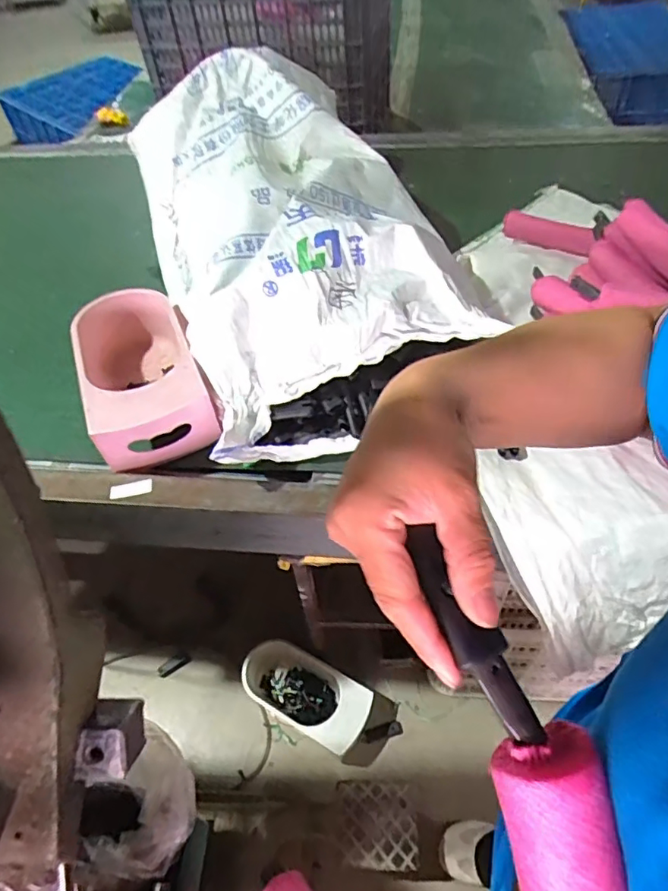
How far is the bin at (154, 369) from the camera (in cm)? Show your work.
Edge pixels: (102, 295), (168, 461)
True span ≈ 25.8 cm
Span in pixels = √((168 - 102)² + (461 - 295)²) = 179 px
Focal length ≈ 550 px
Distance = focal length × true span / span in pixels = 550 × 25.8 / 179 = 79.3 cm
